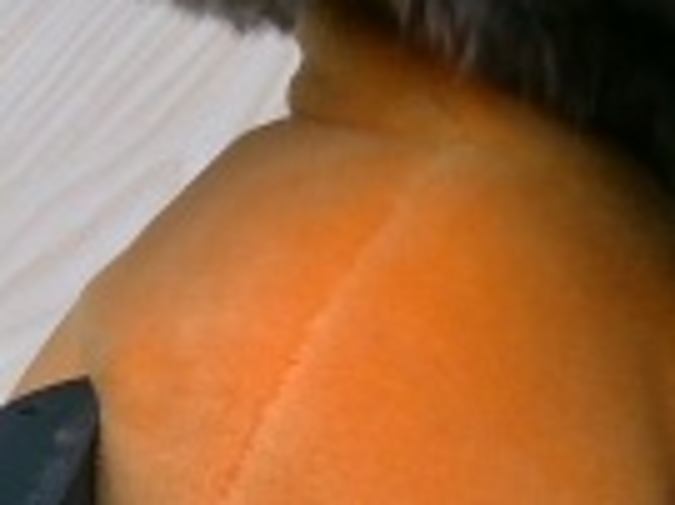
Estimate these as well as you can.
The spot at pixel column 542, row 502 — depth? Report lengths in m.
0.080 m

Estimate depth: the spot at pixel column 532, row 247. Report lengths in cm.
9.0 cm

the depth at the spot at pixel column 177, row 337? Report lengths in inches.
3.5 in

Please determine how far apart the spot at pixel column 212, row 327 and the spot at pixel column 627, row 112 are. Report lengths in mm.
41 mm

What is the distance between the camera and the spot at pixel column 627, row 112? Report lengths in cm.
9.8 cm

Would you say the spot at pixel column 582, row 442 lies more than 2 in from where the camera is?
Yes

